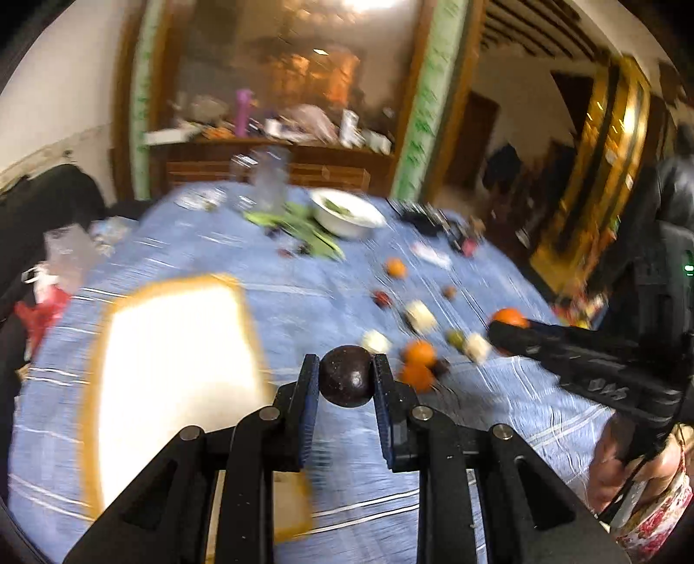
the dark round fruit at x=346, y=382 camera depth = 11.0 cm.
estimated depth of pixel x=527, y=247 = 246.9 cm.
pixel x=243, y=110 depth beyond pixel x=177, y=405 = 68.8 cm.
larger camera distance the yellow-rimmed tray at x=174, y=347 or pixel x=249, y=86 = Pixel x=249, y=86.
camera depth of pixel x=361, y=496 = 17.9 cm.
